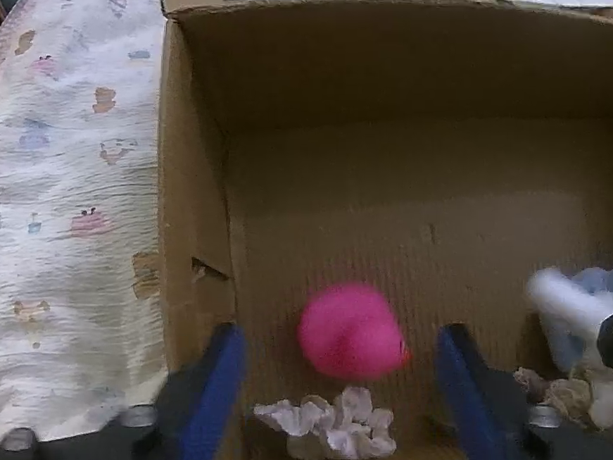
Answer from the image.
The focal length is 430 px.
Would a 11 cm slot accommodate the pink toy at (348, 334) widthwise?
(A) No (B) Yes
B

I want to know how far the pink toy at (348, 334) is from the camera.
(A) 9.8 cm (B) 18.2 cm (C) 63.1 cm (D) 33.9 cm
B

What's the distance from my viewpoint to the cardboard box at (434, 150)?
(A) 23.6 cm (B) 11.9 cm
A

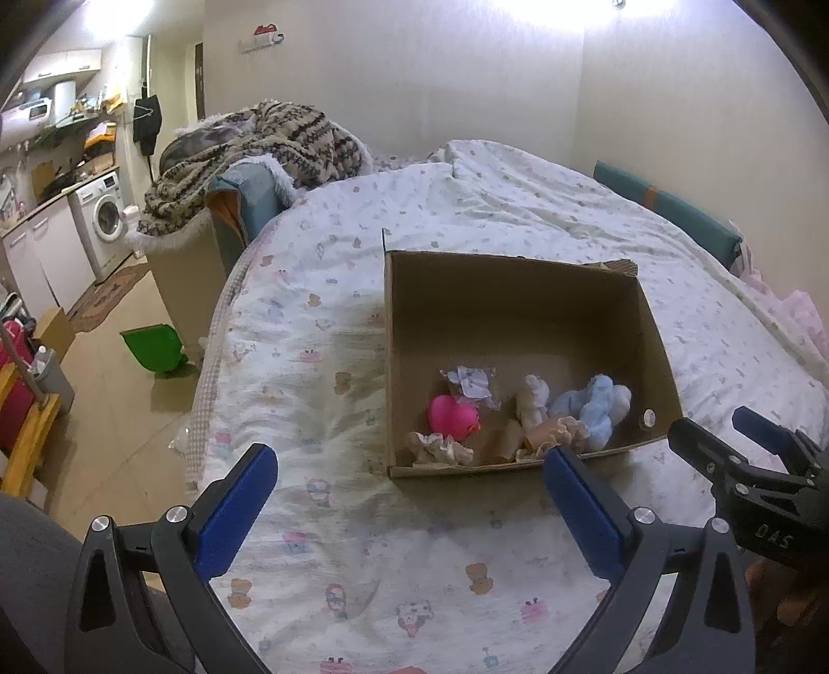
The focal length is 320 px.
Would a 2 cm slot accommodate the pink round toy at (453, 420) widthwise?
(A) Yes (B) No
B

I want to know how far the green dustpan at (154, 345) is from the camera.
(A) 41.4 cm (B) 117.9 cm (C) 58.7 cm (D) 83.2 cm
D

What's the distance from my viewpoint to the cardboard box at (557, 321)?
(A) 21.0 cm (B) 65.4 cm (C) 37.1 cm
C

